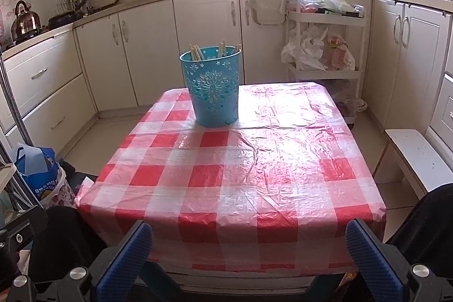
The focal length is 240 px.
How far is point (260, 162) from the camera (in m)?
0.422
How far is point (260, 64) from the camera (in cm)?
131.3
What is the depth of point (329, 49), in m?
1.113
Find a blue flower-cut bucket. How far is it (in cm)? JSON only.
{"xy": [212, 81], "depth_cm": 45.9}
